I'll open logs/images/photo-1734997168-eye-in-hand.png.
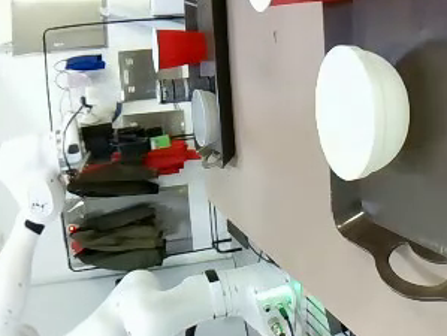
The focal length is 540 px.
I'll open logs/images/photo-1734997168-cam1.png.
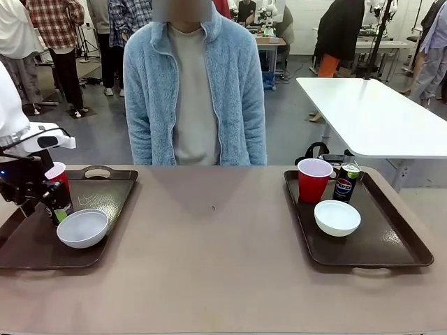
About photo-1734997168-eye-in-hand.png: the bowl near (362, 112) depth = 0.402 m.
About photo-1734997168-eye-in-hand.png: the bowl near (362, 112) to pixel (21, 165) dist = 0.794 m.
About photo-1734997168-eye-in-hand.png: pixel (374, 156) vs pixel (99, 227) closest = Pixel (374, 156).
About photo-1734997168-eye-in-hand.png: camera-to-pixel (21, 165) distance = 1.017 m.
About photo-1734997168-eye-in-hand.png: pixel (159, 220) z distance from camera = 5.032 m.
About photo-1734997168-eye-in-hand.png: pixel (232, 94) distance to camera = 1.010 m.
